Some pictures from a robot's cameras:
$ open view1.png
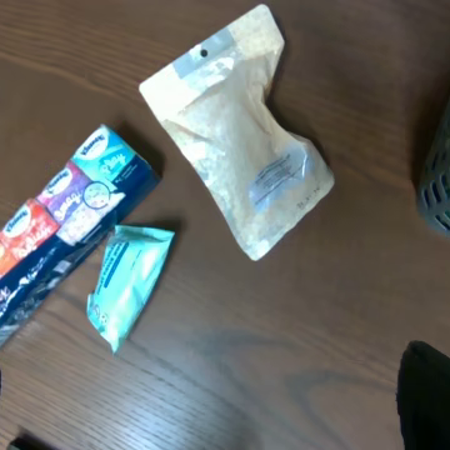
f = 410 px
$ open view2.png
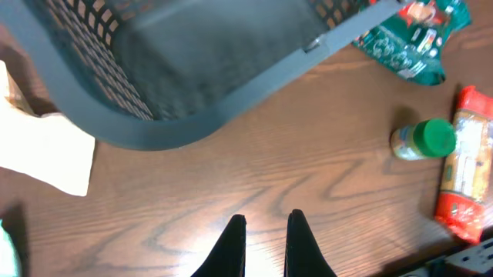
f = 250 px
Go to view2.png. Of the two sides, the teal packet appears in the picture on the right.
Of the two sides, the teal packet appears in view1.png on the left.
